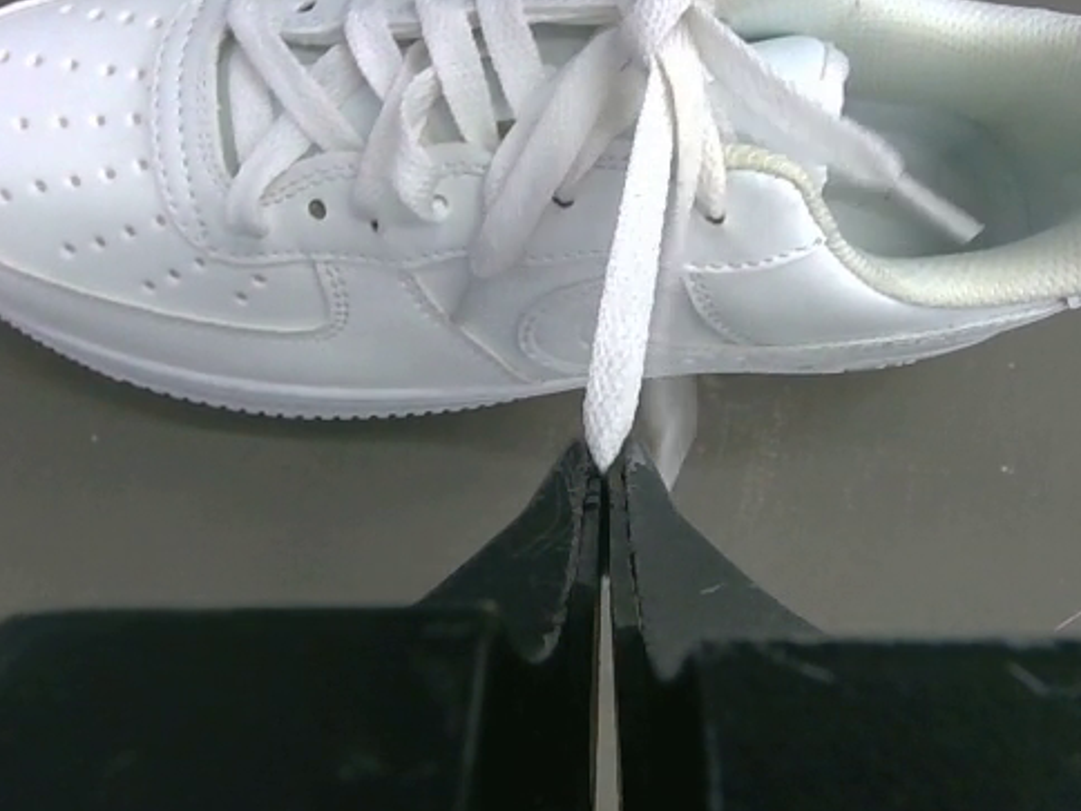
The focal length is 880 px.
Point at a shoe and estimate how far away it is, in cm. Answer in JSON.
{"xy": [255, 193], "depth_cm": 16.6}
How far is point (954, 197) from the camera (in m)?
0.231
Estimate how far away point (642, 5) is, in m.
0.129
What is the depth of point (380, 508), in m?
0.238
